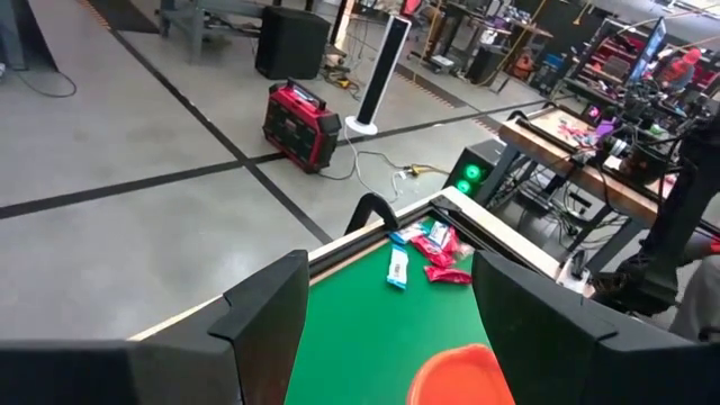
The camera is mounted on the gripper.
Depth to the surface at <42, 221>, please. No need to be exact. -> Approximately 58 in.
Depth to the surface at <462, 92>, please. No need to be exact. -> Approximately 213 in.
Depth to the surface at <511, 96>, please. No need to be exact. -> Approximately 240 in.
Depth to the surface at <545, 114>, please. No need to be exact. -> Approximately 80 in.
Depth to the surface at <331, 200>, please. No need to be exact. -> Approximately 88 in.
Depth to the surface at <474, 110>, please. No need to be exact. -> Approximately 193 in.
